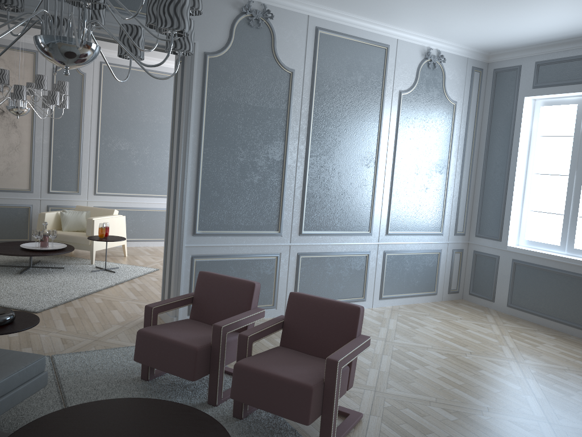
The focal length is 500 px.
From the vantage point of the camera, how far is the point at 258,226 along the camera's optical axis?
14.2ft

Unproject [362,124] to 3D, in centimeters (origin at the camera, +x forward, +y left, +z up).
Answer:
(478, -68, 80)

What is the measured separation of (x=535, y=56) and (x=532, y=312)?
8.44 ft

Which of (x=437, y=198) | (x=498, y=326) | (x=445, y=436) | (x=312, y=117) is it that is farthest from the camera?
(x=437, y=198)

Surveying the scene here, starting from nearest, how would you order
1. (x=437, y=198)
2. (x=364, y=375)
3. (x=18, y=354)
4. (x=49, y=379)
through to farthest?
(x=18, y=354) < (x=49, y=379) < (x=364, y=375) < (x=437, y=198)

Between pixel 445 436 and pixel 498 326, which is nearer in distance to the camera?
pixel 445 436

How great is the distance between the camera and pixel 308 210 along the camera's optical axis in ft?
15.0

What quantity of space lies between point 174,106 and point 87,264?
2840 millimetres

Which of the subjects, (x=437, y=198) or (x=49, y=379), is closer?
(x=49, y=379)

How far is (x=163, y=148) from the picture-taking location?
24.6ft

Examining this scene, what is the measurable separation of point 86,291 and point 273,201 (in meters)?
2.06

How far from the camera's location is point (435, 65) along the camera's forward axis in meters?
5.14

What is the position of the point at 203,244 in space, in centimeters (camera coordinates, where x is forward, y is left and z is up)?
(409, 71, -29)

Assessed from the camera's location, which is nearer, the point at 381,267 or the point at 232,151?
the point at 232,151

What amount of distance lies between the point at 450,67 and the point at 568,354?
2964 mm

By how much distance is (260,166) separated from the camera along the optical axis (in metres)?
4.27

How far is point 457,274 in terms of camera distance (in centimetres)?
570

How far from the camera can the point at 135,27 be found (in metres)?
2.27

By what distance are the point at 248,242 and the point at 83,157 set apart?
3.78 metres

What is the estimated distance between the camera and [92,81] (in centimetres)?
690

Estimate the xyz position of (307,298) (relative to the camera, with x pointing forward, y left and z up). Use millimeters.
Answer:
(2876, -92, -506)

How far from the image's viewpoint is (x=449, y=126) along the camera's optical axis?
536 cm

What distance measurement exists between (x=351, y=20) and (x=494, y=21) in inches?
48.7
